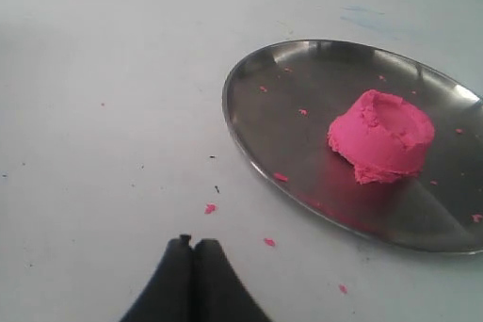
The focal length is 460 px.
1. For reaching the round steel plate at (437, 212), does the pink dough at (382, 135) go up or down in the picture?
Down.
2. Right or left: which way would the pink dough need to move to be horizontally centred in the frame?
Left.
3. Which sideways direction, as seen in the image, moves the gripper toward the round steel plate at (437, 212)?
Right.
